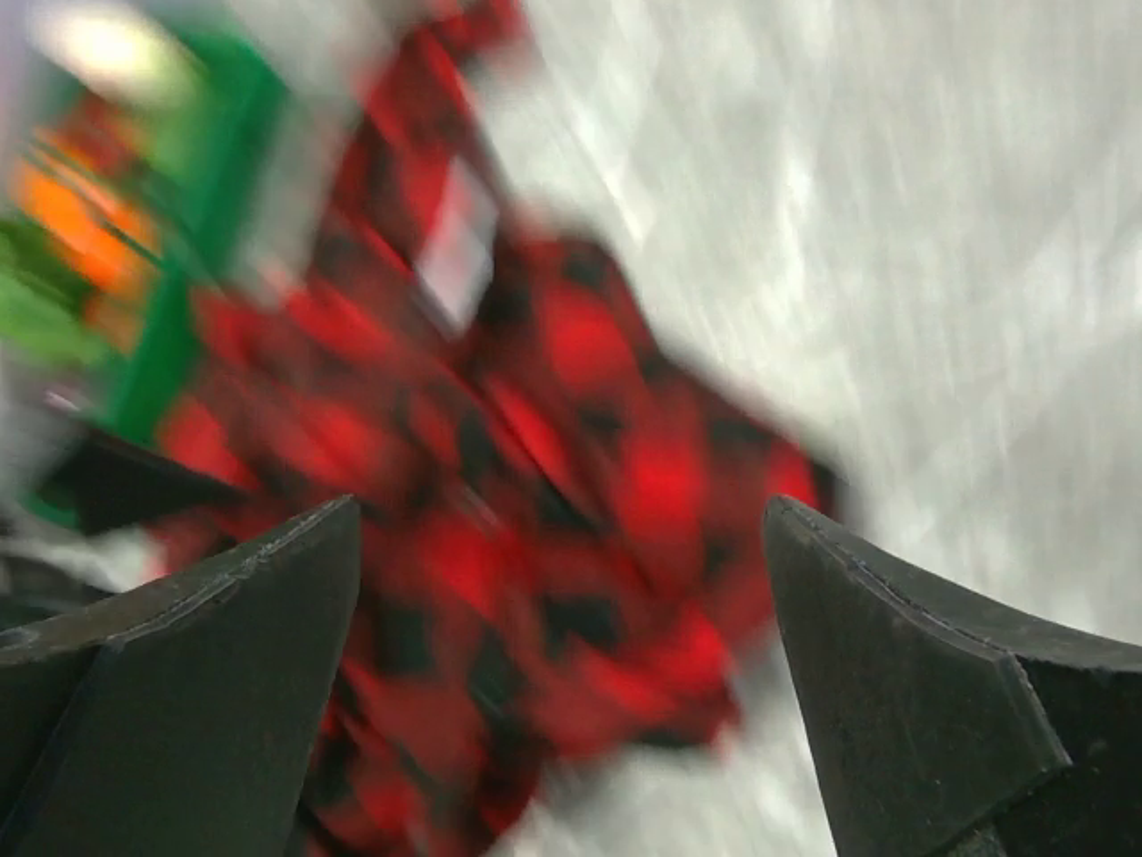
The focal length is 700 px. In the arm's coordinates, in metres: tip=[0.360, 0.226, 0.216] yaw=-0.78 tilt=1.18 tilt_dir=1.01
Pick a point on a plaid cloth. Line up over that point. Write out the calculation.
Plaid cloth: pixel (561, 491)
Spot straight below the gripper: (777, 561)
Offset right in the image ≈ -0.086 m
Offset up in the image ≈ 0.032 m
Image right, in the arm's axes = (cos(yaw), sin(yaw)) = (cos(-0.78), sin(-0.78)) = (0.711, -0.703)
Image up, in the arm's axes = (-sin(yaw), cos(yaw)) = (0.703, 0.711)
Move = offset right × image right + offset up × image up = -0.086 × (0.711, -0.703) + 0.032 × (0.703, 0.711) = (-0.039, 0.083) m
Target = tip + move = (0.360, 0.226) + (-0.039, 0.083) = (0.321, 0.309) m
Distance to move = √((-0.039)² + 0.083²) = 0.092 m
Already lined up (within 0.02 m)? 0.092 ≥ 0.02, so no
